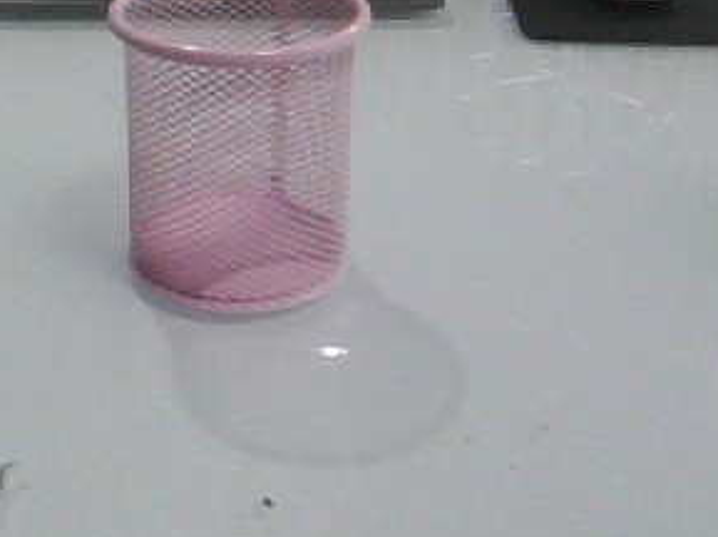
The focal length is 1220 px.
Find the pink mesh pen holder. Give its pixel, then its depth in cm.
(242, 80), 38.5 cm
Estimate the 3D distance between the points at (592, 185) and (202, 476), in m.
0.24
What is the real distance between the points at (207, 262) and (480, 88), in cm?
24.6
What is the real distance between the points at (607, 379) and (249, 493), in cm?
12.6
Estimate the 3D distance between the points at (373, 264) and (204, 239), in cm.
7.9
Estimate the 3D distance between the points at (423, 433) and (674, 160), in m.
0.23
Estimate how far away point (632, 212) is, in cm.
49.3
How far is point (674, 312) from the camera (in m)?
0.43
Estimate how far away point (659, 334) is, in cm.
41.4
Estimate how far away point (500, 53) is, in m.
0.65
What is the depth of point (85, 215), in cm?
49.6
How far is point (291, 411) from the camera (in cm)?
37.8
